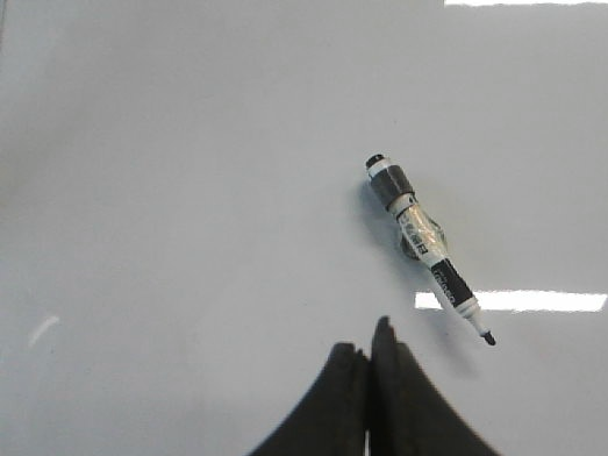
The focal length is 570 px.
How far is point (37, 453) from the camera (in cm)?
35.0
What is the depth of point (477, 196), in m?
0.376
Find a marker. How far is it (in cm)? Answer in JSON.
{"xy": [388, 180], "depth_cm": 35.3}
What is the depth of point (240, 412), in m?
0.355
